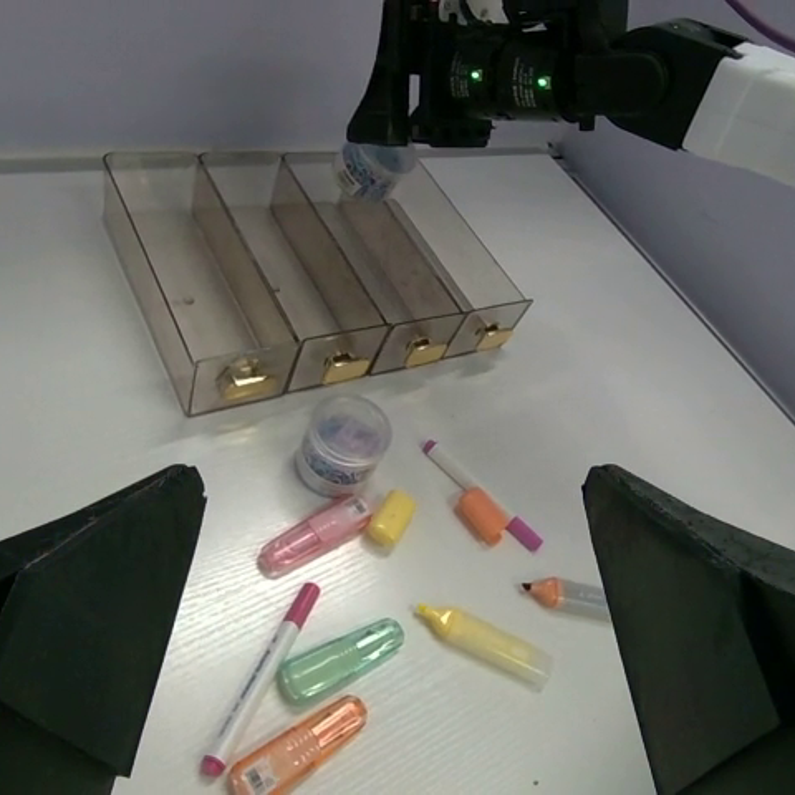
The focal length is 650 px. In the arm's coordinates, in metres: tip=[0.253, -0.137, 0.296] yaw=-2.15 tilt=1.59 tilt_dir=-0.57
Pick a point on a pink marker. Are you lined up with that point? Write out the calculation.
Pink marker: pixel (264, 671)
Spot straight below the gripper: (231, 748)
Gap right in the picture ≈ 0.012 m
Gap up in the picture ≈ 0.041 m
Picture right, in the arm's axes = (cos(yaw), sin(yaw)) = (cos(-2.15), sin(-2.15)) = (-0.547, -0.837)
Picture up, in the arm's axes = (-sin(yaw), cos(yaw)) = (0.837, -0.547)
Move = gap right × picture right + gap up × picture up = 0.012 × (-0.547, -0.837) + 0.041 × (0.837, -0.547) = (0.028, -0.032) m
New position = tip + move = (0.253, -0.137) + (0.028, -0.032) = (0.281, -0.169) m
Distance to move = √(0.028² + (-0.032)²) = 0.043 m
Lined up (within 0.02 m)? 0.043 ≥ 0.02, so no
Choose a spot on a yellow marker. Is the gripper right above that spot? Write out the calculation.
Yellow marker: pixel (454, 628)
Spot straight below the gripper: (231, 748)
Gap right in the picture ≈ 0.134 m
Gap up in the picture ≈ 0.083 m
Picture right, in the arm's axes = (cos(yaw), sin(yaw)) = (cos(-2.15), sin(-2.15)) = (-0.547, -0.837)
Picture up, in the arm's axes = (-sin(yaw), cos(yaw)) = (0.837, -0.547)
Move = gap right × picture right + gap up × picture up = 0.134 × (-0.547, -0.837) + 0.083 × (0.837, -0.547) = (-0.004, -0.158) m
New position = tip + move = (0.253, -0.137) + (-0.004, -0.158) = (0.249, -0.295) m
Distance to move = √((-0.004)² + (-0.158)²) = 0.158 m
Lined up (within 0.02 m)? 0.158 ≥ 0.02, so no
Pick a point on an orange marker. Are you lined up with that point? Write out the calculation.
Orange marker: pixel (572, 597)
Spot straight below the gripper: (231, 748)
Gap right in the picture ≈ 0.232 m
Gap up in the picture ≈ 0.120 m
Picture right, in the arm's axes = (cos(yaw), sin(yaw)) = (cos(-2.15), sin(-2.15)) = (-0.547, -0.837)
Picture up, in the arm's axes = (-sin(yaw), cos(yaw)) = (0.837, -0.547)
Move = gap right × picture right + gap up × picture up = 0.232 × (-0.547, -0.837) + 0.120 × (0.837, -0.547) = (-0.026, -0.260) m
New position = tip + move = (0.253, -0.137) + (-0.026, -0.260) = (0.227, -0.397) m
Distance to move = √((-0.026)² + (-0.260)²) = 0.261 m
Lined up (within 0.02 m)? 0.261 ≥ 0.02, so no
